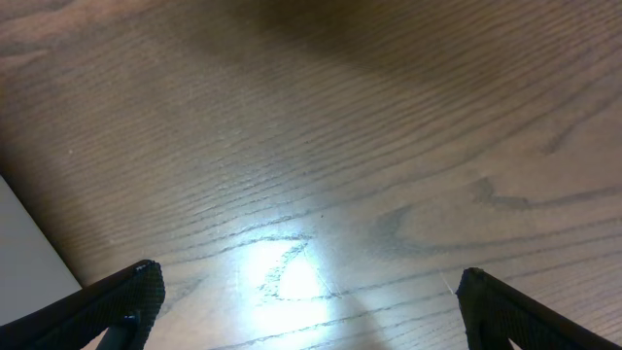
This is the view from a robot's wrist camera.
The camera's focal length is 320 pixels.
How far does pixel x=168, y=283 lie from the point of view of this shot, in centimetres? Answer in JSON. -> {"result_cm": 23.5}
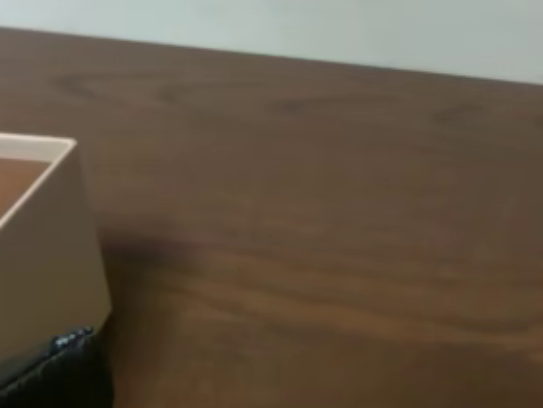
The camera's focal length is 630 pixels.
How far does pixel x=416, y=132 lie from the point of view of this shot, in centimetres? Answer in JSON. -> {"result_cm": 49.3}
